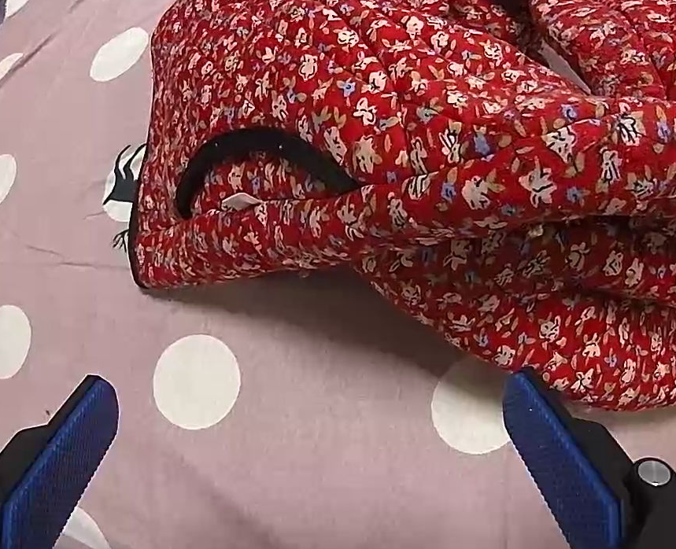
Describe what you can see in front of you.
A red quilted fabric item with a small floral print and black trim lies crumpled on a pale pink cloth with white polka dots. The blue-padded fingers of my gripper are open at the lower left and lower right, and neither is holding anything.
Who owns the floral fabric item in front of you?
I can't tell from the photo.
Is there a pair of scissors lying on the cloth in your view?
No, I don't see any scissors.
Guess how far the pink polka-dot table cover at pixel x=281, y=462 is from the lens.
Around 0.329 m
